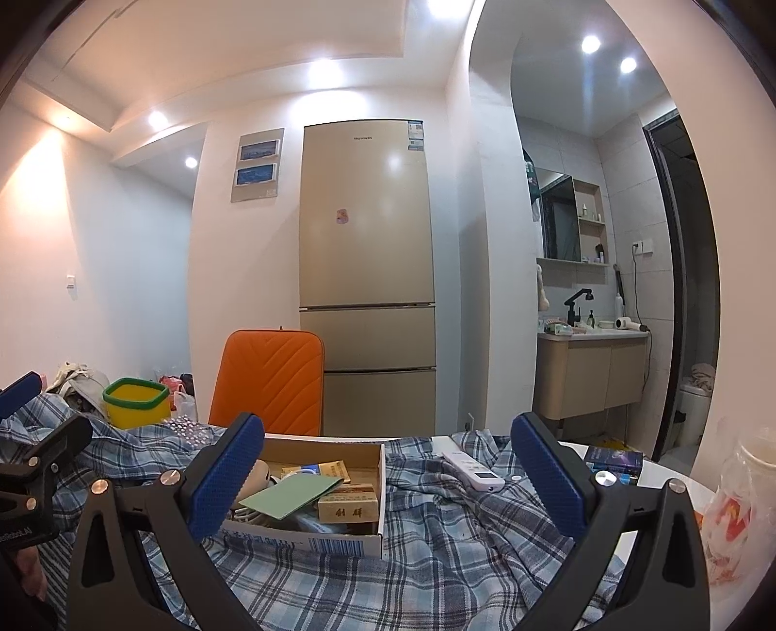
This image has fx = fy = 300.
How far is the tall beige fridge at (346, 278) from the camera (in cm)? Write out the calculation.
Real size ~ 51.2 cm
Edge pixels: (300, 280), (433, 277)
Size in the image = sqrt((433 - 300)**2 + (280 - 277)**2) = 133 px
Depth = focal length * real size / size in the image = 300 * 51.2 / 133 = 115.5 cm
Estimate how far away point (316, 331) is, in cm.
112.4
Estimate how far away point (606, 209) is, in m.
1.61
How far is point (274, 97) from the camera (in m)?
1.52
